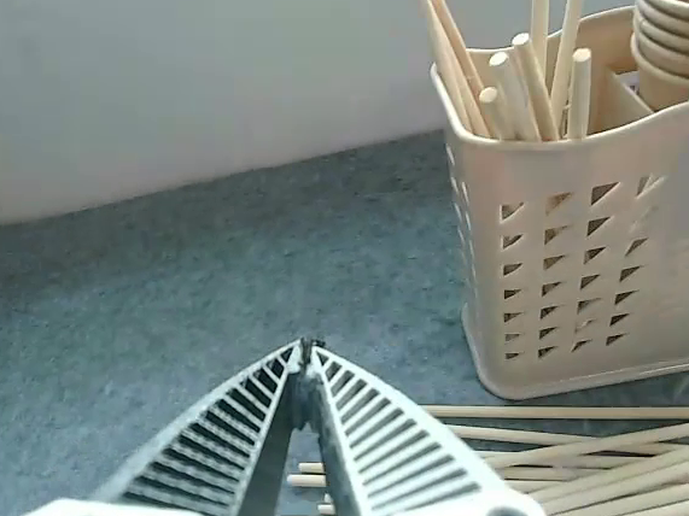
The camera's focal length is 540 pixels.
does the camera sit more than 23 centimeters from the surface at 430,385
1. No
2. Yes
2
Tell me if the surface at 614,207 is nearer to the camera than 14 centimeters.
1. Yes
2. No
2
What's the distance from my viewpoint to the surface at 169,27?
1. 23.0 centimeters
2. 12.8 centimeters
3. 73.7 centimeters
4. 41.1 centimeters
4
